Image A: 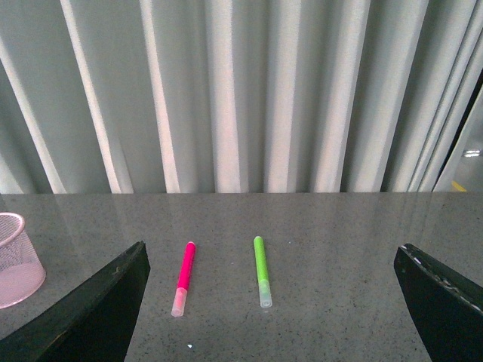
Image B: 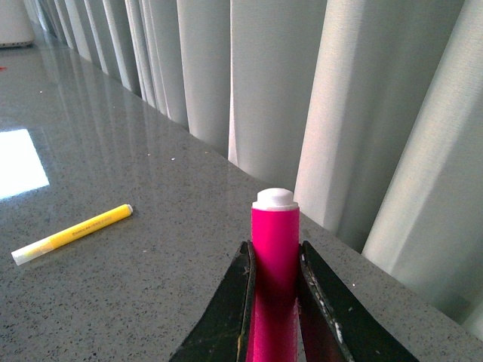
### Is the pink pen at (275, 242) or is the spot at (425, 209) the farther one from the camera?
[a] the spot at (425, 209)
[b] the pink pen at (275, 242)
a

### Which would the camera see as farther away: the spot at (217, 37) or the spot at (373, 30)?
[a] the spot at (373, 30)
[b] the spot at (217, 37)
b

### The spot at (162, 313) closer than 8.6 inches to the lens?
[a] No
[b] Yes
a

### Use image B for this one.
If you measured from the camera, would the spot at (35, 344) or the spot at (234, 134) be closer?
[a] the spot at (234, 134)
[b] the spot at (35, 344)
b

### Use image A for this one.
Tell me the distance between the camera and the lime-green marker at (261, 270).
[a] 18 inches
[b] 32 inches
a

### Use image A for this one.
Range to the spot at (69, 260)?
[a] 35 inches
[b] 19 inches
b

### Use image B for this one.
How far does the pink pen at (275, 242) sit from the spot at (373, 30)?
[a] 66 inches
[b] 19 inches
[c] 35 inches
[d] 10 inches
d

